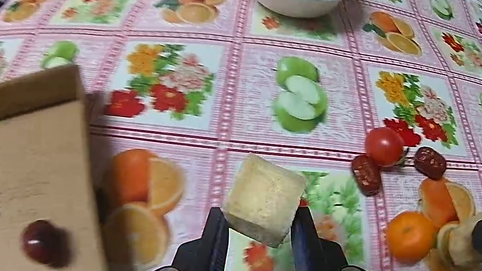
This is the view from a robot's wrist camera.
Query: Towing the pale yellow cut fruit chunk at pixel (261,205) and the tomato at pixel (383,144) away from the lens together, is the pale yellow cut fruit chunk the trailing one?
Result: yes
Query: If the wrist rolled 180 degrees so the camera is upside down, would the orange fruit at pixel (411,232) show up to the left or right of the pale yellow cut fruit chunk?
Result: left
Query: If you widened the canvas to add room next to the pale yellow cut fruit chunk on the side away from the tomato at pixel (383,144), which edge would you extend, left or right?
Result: left
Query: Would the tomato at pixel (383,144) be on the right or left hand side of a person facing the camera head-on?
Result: left
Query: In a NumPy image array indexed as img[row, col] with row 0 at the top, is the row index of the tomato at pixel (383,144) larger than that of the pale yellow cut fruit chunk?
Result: no
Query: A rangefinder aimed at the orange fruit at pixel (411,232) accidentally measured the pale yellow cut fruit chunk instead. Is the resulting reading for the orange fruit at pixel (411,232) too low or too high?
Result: too low
